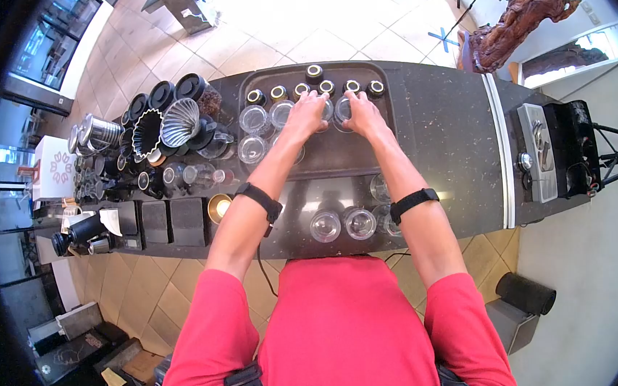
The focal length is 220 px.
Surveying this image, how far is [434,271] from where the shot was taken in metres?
0.260

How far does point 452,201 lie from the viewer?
0.610 meters

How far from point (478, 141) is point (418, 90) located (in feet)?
0.933

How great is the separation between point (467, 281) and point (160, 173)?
0.897 m

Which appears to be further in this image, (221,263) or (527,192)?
(527,192)

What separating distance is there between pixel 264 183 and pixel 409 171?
23.7 cm

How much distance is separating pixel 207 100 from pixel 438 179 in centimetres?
77.9

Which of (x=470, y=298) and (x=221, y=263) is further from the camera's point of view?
(x=221, y=263)

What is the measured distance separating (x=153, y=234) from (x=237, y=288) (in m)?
0.619

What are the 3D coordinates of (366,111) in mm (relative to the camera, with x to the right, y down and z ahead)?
(119, -171, 435)

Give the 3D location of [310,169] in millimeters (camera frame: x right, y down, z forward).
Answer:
(5, -67, 635)

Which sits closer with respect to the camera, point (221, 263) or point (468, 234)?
point (221, 263)

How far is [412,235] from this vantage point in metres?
0.304

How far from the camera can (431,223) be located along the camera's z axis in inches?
11.09

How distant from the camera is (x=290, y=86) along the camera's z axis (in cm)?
61.6

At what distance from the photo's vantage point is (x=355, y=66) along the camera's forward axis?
24.71 inches

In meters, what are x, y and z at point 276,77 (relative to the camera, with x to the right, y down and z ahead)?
(-0.108, -0.366, 0.639)

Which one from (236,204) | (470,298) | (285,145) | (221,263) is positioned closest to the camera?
(470,298)

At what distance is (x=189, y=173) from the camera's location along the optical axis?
0.570 m

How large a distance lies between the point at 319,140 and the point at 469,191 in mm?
526

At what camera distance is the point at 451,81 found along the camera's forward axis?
2.013ft

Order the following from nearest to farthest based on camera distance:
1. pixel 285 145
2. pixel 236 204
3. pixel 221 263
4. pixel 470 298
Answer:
1. pixel 470 298
2. pixel 221 263
3. pixel 236 204
4. pixel 285 145

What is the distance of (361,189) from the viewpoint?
80.2 centimetres
